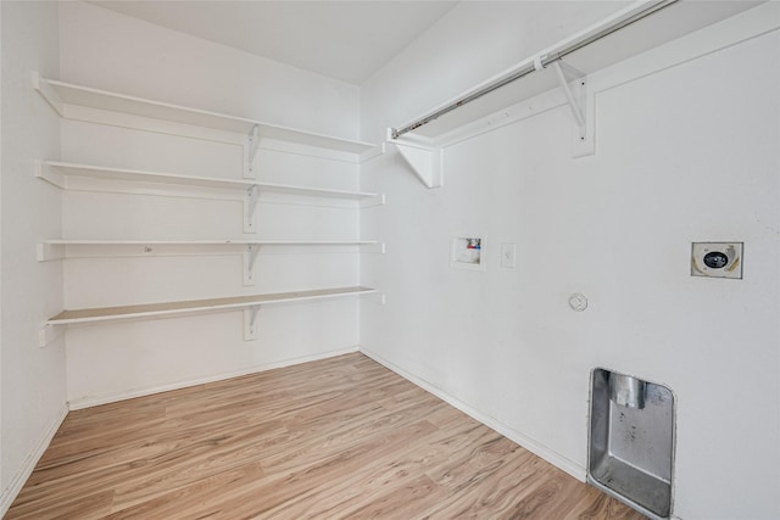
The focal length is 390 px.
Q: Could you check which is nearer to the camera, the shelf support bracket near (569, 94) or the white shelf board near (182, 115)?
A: shelf support bracket
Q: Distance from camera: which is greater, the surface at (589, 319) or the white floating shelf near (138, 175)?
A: white floating shelf near (138, 175)
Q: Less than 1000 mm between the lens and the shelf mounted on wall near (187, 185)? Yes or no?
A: no
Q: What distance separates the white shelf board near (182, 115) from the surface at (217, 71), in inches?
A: 16.5
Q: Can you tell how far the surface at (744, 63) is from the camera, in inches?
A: 42.5
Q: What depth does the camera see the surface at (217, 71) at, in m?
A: 2.169
